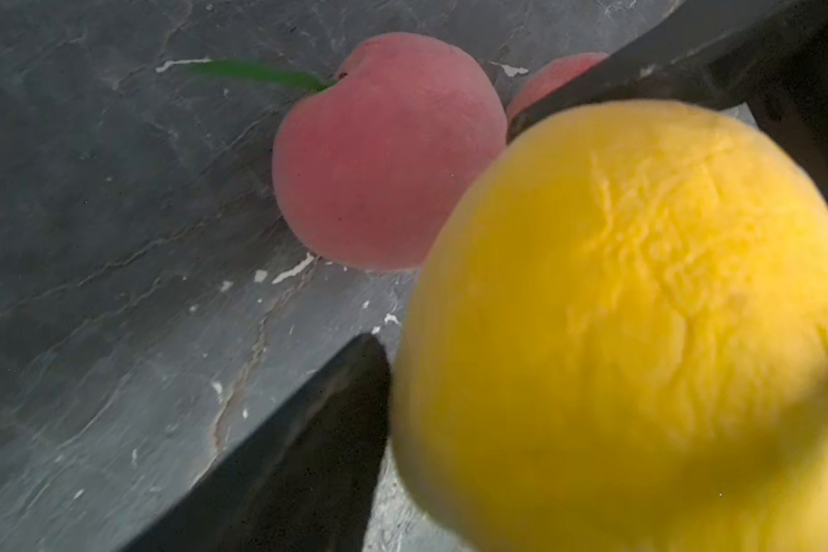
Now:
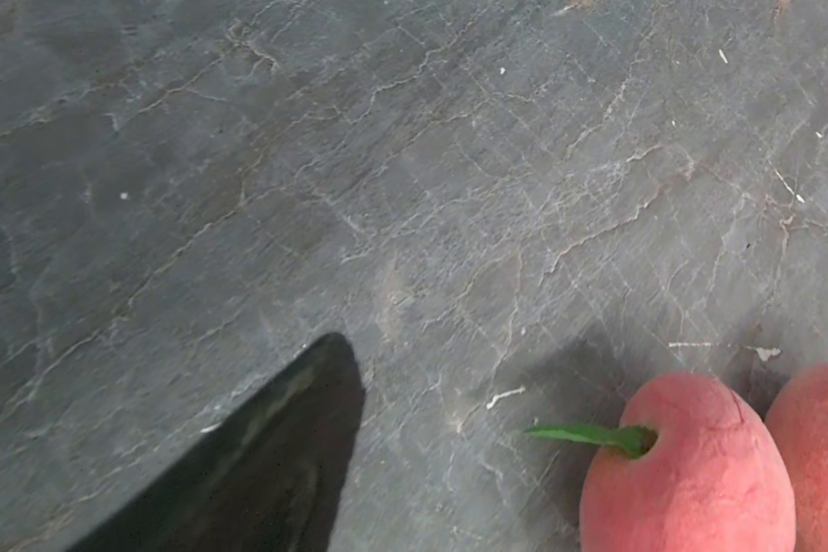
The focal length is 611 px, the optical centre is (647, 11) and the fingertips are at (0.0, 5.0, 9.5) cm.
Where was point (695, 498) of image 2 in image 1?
[387, 94]
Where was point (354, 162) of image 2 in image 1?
out of view
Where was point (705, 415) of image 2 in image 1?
[411, 46]
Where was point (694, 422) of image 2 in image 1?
[398, 50]
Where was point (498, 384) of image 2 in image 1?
[172, 51]
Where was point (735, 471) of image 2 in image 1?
[434, 77]
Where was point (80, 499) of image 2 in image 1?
out of view
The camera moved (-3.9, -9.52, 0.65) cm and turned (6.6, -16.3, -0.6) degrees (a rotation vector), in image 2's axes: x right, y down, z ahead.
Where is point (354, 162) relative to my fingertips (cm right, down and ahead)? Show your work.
In image 1: out of view, so can't triangulate
Estimated depth ≈ 23.4 cm
Right of the camera ≈ -11.2 cm
Down from the camera ≈ 5.4 cm
From the fingertips = (right, down, depth) - fingertips = (-11.2, 5.4, 23.4) - (0.0, 5.0, 9.5) = (-11.2, 0.4, 13.9) cm
Between the fingers? no
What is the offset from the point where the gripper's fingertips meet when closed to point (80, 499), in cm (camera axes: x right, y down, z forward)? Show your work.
In image 1: out of view, so can't triangulate
Estimated depth ≈ 16.2 cm
Right of the camera ≈ -15.1 cm
Down from the camera ≈ 12.1 cm
From the fingertips = (right, down, depth) - fingertips = (-15.1, 12.1, 16.2) - (0.0, 5.0, 9.5) = (-15.1, 7.1, 6.7) cm
Between the fingers? no
